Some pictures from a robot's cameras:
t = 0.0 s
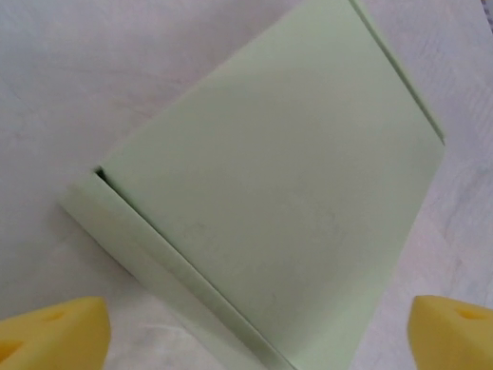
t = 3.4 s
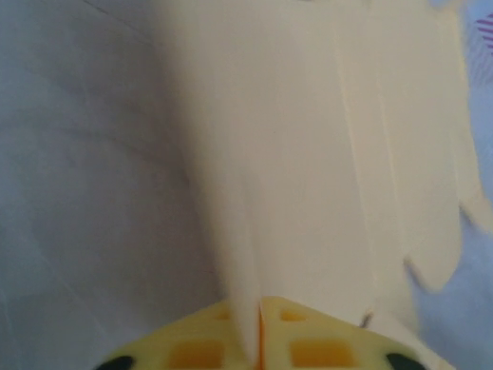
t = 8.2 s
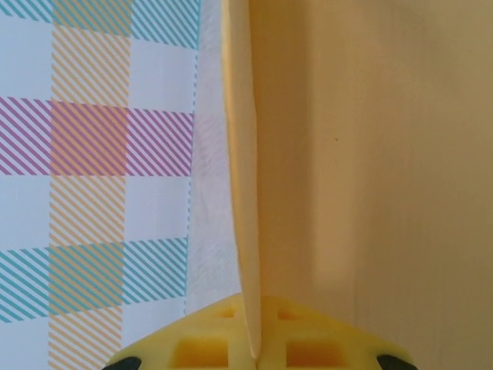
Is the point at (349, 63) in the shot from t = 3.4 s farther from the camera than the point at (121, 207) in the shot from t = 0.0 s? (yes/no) Yes
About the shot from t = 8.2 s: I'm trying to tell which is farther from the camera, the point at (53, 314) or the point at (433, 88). point at (53, 314)
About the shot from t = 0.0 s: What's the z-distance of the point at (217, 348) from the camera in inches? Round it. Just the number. 5
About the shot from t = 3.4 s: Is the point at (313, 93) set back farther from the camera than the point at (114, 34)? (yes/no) Yes
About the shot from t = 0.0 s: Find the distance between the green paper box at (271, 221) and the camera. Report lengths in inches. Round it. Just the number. 5
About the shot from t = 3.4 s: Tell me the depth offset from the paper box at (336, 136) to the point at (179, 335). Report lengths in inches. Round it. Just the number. -5
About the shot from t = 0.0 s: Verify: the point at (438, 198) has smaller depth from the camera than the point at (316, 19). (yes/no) No
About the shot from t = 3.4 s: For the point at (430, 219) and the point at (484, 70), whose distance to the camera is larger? point at (484, 70)
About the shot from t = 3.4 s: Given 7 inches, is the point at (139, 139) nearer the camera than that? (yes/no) Yes
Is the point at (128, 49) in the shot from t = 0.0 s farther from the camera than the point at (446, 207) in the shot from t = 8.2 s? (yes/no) Yes
